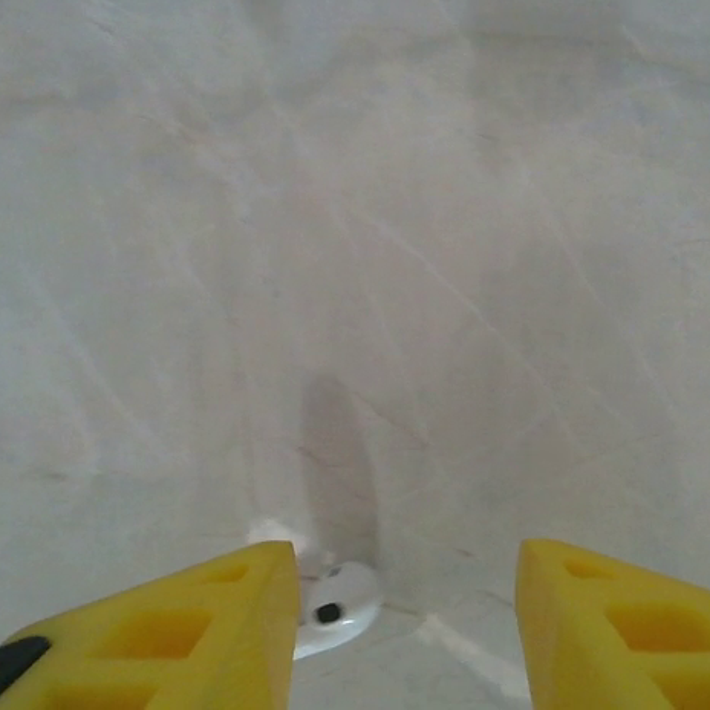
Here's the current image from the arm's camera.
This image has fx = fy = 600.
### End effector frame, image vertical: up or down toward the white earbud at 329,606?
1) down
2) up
1) down

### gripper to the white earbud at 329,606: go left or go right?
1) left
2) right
1) left

